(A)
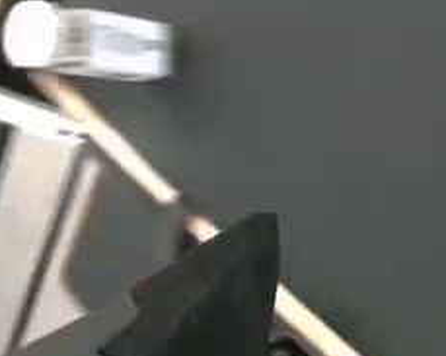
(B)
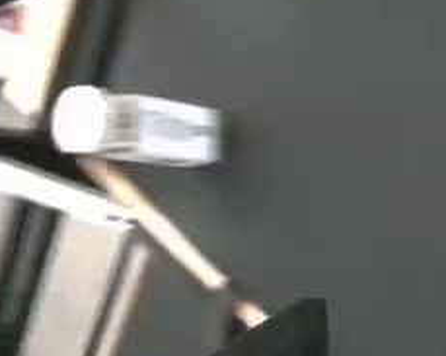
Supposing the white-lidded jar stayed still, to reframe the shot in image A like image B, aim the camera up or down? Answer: Up
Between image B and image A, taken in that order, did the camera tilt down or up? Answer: Down
